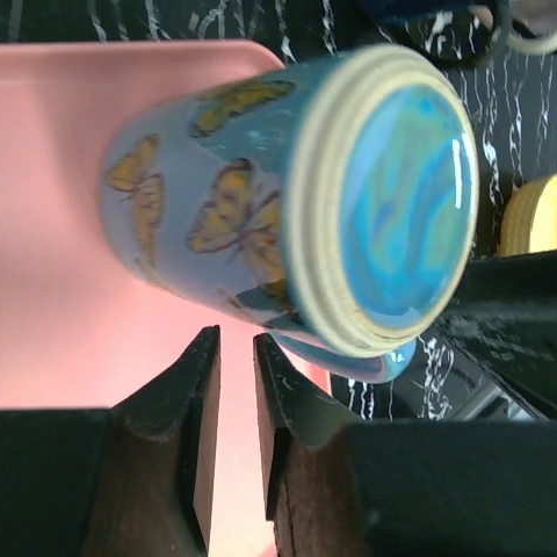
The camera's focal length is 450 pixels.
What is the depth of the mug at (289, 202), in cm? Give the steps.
True size ≈ 7.6 cm
Endpoints: (235, 315), (365, 46)
Size in the image = √((365 - 235)² + (315 - 46)²) = 299 px
Distance from the camera = focal length · true size / size in the image = 450 · 7.6 / 299 = 11.4 cm
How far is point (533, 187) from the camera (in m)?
0.41
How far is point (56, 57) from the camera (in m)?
0.16
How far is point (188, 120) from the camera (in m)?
0.14
